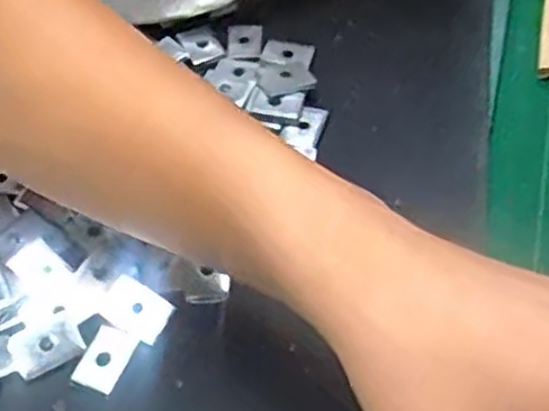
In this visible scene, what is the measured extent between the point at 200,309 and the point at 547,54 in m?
0.259

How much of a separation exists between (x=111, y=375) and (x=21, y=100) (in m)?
0.117

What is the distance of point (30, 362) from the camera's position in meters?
0.317

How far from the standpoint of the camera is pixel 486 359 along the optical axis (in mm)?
201

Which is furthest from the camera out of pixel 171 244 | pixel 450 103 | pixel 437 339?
pixel 450 103

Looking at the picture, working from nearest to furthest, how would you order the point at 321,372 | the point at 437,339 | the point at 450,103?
the point at 437,339 < the point at 321,372 < the point at 450,103

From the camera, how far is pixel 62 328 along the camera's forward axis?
1.060 ft

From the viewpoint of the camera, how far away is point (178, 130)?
0.860 feet

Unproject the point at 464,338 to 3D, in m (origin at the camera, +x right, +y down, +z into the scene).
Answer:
(0.051, 0.036, 0.204)

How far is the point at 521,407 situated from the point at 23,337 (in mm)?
210

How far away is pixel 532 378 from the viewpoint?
0.197 meters

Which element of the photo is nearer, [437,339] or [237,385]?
[437,339]

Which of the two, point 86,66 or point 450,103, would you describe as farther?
point 450,103

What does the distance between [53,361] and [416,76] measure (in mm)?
248

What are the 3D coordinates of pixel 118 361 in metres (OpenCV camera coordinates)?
(-0.065, 0.065, 0.316)

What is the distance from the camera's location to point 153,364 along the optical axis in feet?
1.049

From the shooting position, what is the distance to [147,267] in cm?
34.2

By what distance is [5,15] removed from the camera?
0.291 metres

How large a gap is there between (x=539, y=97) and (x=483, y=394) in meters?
0.284

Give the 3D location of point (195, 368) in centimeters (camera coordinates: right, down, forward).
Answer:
(-3.3, 6.9, 31.7)

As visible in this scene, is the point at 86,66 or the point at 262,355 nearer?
the point at 86,66

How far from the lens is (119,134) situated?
273 millimetres

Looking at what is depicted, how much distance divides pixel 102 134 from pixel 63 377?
4.36 inches
